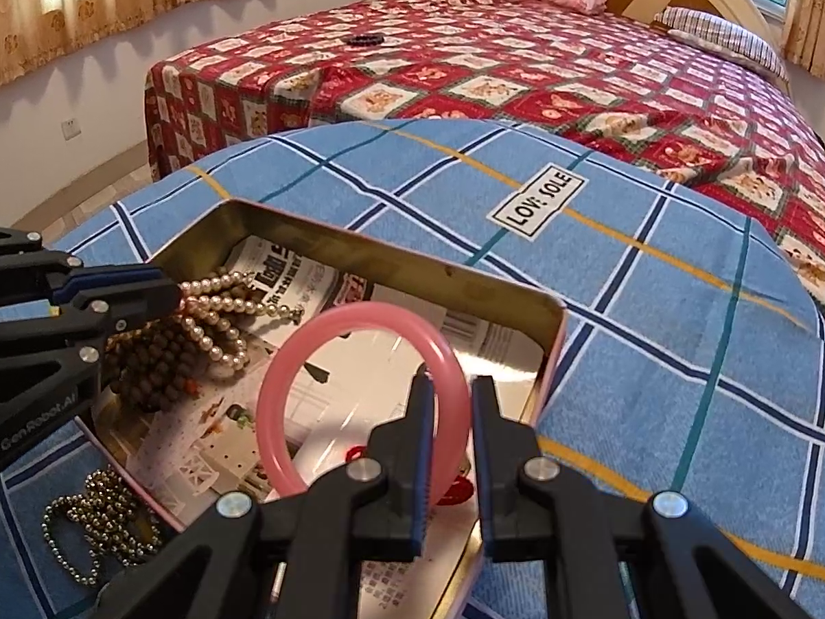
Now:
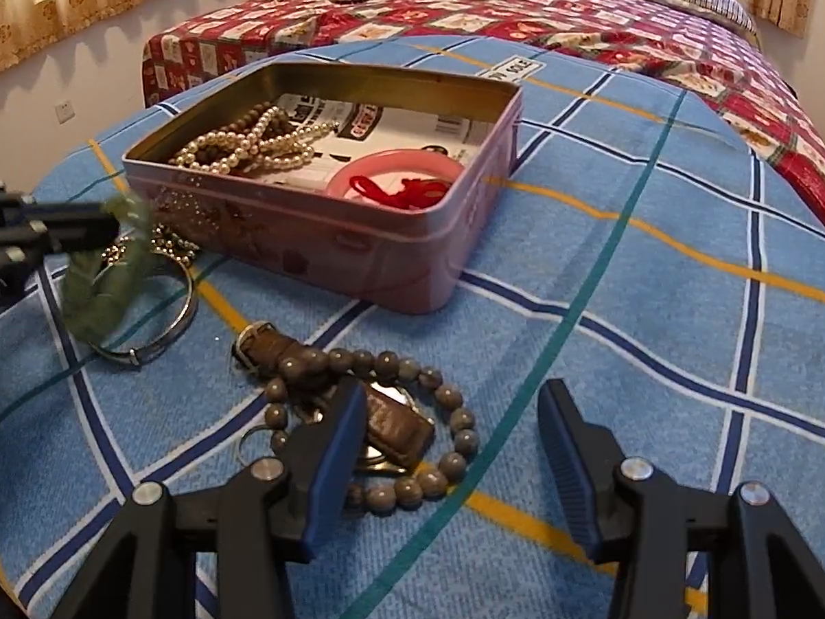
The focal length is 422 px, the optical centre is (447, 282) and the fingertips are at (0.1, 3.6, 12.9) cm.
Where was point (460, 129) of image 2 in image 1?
[475, 333]
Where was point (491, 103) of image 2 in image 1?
[518, 304]
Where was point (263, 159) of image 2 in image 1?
[218, 357]
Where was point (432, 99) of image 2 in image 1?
[439, 287]
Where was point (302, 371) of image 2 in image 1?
out of view
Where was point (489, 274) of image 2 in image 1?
[492, 607]
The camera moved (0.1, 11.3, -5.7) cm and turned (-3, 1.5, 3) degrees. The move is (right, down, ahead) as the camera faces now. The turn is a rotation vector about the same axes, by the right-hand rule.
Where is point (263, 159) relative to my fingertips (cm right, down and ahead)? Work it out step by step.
In image 1: (218, 357)
Lens distortion: too large to triangulate
Depth by eye ≈ 23.4 cm
Right of the camera ≈ -11.3 cm
Down from the camera ≈ -7.6 cm
Offset = (right, down, depth) − fingertips = (-11.3, -7.6, 23.4) − (0.1, 3.6, 12.9) = (-11.4, -11.2, 10.5) cm
Is that point where the fingertips would close? no
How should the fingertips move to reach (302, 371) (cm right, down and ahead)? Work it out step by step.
In image 1: out of view, so can't triangulate
Depth by eye ≈ 12.2 cm
Right of the camera ≈ -4.4 cm
Down from the camera ≈ 2.7 cm
Offset = (right, down, depth) − fingertips = (-4.4, 2.7, 12.2) − (0.1, 3.6, 12.9) = (-4.5, -0.9, -0.7) cm
Is that point where the fingertips would close? maybe
